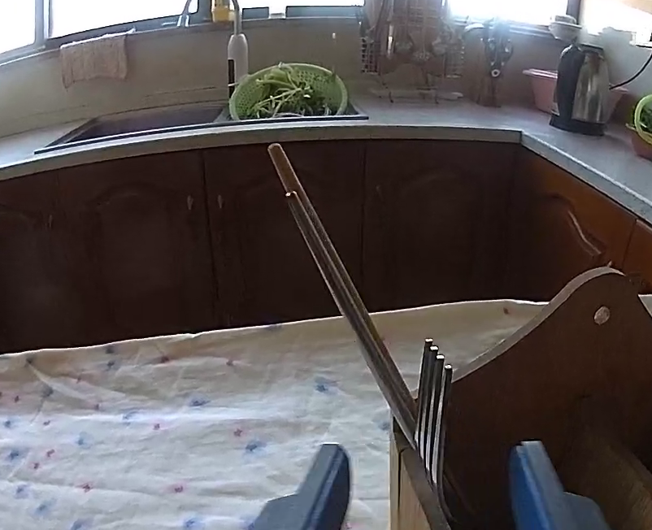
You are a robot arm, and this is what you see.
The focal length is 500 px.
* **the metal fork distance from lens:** 130 millimetres
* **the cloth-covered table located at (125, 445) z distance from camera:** 321 millimetres
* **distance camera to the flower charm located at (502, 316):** flower charm not visible
